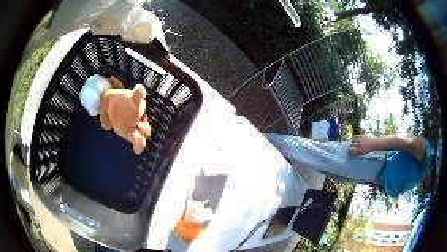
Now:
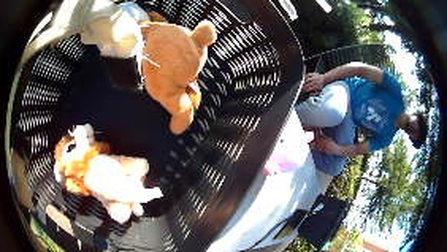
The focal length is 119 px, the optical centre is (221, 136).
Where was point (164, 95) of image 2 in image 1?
[124, 133]
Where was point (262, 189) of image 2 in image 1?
[224, 190]
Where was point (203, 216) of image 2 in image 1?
[151, 201]
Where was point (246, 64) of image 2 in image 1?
[178, 98]
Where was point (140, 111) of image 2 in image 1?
[116, 142]
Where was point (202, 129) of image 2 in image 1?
[156, 148]
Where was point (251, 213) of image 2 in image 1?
[220, 213]
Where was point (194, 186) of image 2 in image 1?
[150, 186]
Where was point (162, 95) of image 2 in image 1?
[123, 133]
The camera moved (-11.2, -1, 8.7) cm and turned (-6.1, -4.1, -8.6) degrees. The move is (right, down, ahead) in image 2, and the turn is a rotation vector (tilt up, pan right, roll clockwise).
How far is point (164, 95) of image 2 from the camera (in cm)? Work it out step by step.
In image 1: (124, 133)
Lens distortion: too large to triangulate
Depth ~ 11.9 cm
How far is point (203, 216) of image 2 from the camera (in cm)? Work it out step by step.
In image 1: (151, 201)
Lens distortion: too large to triangulate
Depth ~ 12.0 cm
